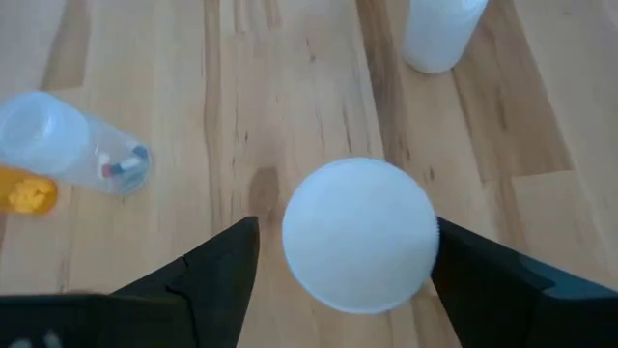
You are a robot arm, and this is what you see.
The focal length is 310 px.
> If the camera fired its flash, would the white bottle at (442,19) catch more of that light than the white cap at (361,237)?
No
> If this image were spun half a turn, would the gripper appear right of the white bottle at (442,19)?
Yes
